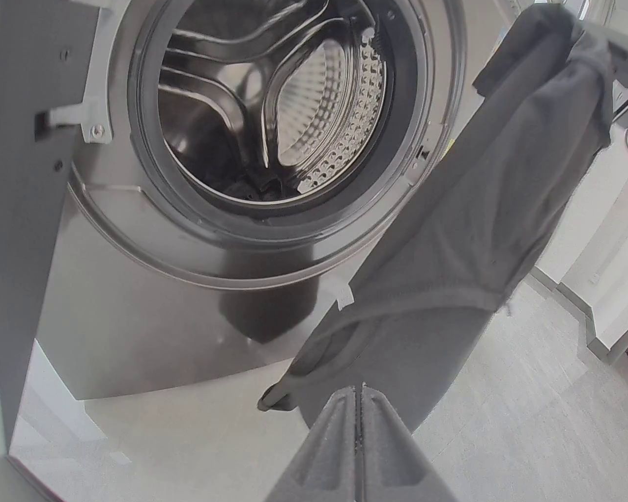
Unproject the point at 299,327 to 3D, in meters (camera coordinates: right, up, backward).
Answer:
(-0.027, -0.137, -0.455)

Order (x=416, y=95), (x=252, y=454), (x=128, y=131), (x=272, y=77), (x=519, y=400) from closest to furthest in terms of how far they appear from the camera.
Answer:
(x=128, y=131) → (x=416, y=95) → (x=252, y=454) → (x=272, y=77) → (x=519, y=400)

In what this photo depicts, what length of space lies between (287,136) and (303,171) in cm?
9.2

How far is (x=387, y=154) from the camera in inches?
13.11

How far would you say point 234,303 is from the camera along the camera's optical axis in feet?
1.114

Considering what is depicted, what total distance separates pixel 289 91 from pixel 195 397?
60.1 cm

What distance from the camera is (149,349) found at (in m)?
0.310

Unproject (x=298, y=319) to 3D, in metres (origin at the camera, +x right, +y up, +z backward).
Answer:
(-0.028, -0.119, -0.438)

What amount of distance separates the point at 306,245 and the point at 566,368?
135.3 cm

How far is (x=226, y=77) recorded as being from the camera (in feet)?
1.303

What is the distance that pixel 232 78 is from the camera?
403 millimetres

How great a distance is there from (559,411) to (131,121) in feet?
4.081

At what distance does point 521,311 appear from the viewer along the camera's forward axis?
110.9 cm

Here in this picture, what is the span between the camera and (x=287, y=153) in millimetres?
570

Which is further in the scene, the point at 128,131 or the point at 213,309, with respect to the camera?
the point at 213,309

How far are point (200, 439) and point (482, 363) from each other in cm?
80.8

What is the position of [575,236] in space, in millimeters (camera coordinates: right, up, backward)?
(2147, 131, -1451)

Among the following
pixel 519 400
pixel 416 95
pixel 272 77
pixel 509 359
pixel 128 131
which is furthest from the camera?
pixel 509 359

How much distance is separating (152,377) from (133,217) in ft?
0.882

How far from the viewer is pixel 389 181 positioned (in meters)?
0.347

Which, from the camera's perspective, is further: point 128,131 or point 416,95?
point 416,95

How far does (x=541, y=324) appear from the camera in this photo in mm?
1054

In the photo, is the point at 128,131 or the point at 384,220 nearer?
the point at 128,131
